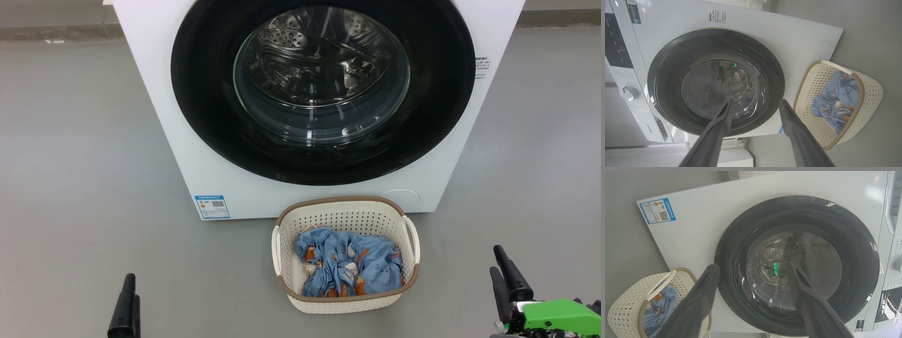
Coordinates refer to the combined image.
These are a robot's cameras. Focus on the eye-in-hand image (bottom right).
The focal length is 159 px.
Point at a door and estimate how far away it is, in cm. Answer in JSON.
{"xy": [854, 255], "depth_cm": 42.9}
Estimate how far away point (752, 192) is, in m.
0.411
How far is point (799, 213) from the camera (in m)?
0.404
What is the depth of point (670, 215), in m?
0.473
